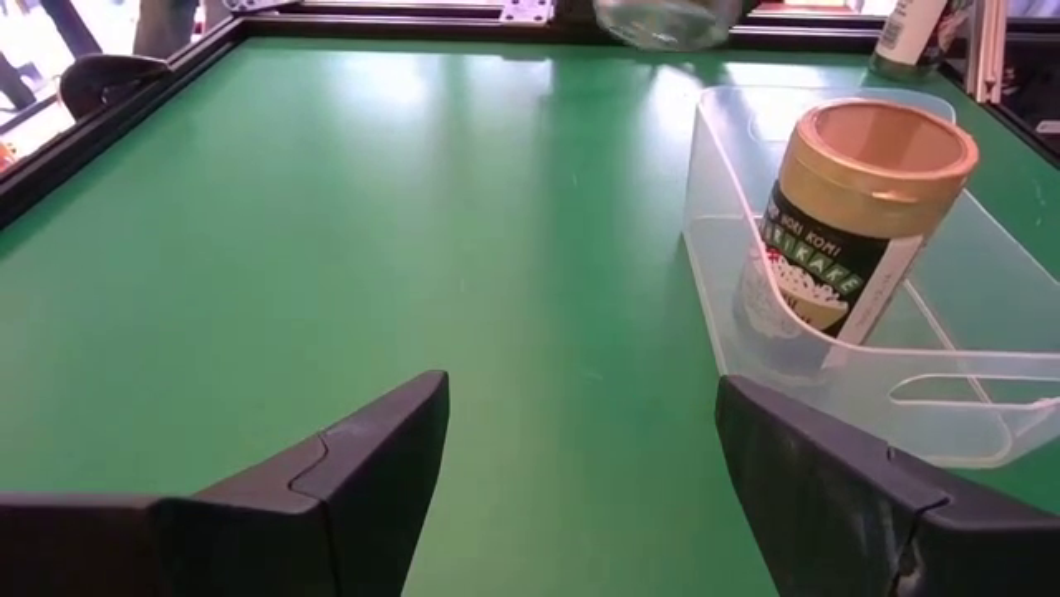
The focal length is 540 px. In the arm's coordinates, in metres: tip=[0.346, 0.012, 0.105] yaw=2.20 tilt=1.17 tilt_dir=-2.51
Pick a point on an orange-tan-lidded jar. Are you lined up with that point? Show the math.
Orange-tan-lidded jar: at (915, 156)
Going straight down, the gripper lands at: (566, 595)
Error right in the image ≈ 0.126 m
Error up in the image ≈ 0.109 m
Image right, in the arm's axes = (cos(yaw), sin(yaw)) = (cos(2.20), sin(2.20)) = (-0.589, 0.808)
Image up, in the arm's axes = (-sin(yaw), cos(yaw)) = (-0.808, -0.589)
Move = error right · image right + error up · image up = 0.126 · (-0.589, 0.808) + 0.109 · (-0.808, -0.589) = (-0.162, 0.038) m
Target = tip + move = (0.346, 0.012) + (-0.162, 0.038) = (0.184, 0.050) m
Distance to move = √((-0.162)² + 0.038²) = 0.166 m
Lined up (within 0.02 m)? 0.166 ≥ 0.02, so no
